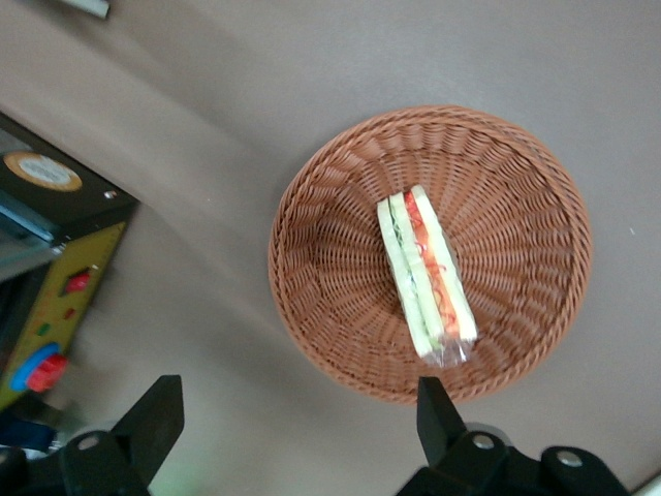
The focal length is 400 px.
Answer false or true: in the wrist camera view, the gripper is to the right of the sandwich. false
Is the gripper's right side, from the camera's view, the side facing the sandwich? yes
